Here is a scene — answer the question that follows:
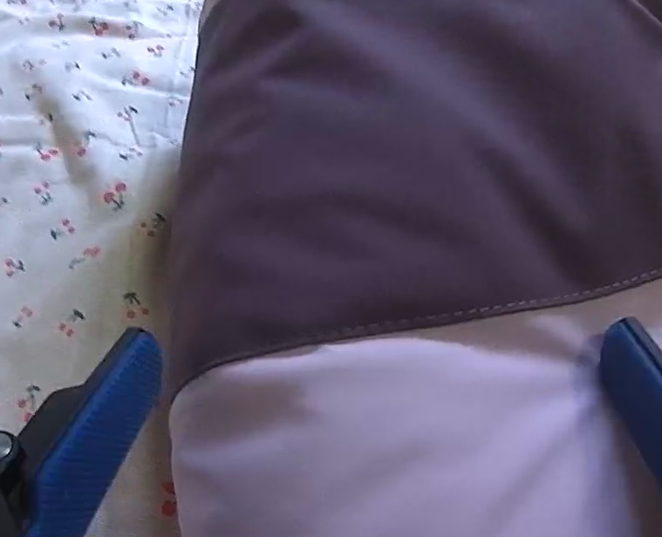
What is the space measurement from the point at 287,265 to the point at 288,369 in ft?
0.074

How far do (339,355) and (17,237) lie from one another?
228 mm

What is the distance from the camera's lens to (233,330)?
0.357 feet

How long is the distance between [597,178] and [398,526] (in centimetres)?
9.3

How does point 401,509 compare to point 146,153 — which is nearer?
point 401,509

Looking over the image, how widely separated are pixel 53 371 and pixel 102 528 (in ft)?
0.241

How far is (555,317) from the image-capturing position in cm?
10.9

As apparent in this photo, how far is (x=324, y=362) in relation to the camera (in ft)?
0.334

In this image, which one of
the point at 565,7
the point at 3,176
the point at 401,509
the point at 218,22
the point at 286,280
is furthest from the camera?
the point at 3,176

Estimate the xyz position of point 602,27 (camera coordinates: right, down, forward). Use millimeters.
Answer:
(79, -69, 131)

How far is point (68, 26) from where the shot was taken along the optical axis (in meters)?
0.364

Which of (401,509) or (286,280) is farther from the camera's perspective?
(286,280)

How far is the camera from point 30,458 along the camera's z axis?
7.2 centimetres

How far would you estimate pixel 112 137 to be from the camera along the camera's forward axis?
0.293 meters

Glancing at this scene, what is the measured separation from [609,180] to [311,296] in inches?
3.07

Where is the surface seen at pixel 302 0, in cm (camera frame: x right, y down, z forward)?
(-1.0, -7.8, 14.3)

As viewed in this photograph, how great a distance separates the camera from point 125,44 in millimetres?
353

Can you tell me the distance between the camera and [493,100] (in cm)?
12.5

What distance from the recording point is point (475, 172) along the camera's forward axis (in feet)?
0.387

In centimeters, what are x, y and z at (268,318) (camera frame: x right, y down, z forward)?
(-1.3, 1.0, 10.8)

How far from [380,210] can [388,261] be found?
0.012 metres

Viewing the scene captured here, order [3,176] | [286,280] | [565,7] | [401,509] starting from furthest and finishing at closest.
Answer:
[3,176]
[565,7]
[286,280]
[401,509]
